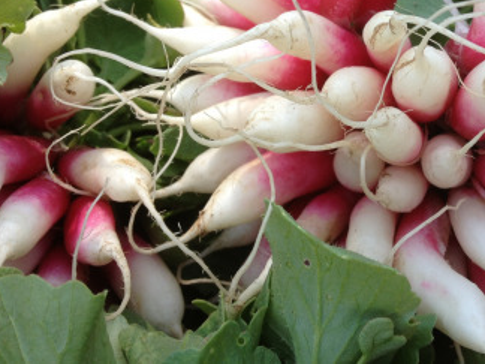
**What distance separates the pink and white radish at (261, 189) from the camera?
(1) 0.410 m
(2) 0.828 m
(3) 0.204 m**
1

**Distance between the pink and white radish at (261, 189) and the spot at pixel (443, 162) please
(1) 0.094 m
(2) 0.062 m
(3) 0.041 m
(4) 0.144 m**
2

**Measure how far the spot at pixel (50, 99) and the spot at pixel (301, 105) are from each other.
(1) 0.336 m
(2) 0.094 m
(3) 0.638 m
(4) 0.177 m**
2

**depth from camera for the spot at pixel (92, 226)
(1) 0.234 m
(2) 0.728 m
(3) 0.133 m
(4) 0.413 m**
4

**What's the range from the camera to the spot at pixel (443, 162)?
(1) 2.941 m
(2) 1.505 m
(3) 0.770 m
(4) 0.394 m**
4

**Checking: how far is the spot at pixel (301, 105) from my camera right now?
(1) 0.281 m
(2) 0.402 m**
2

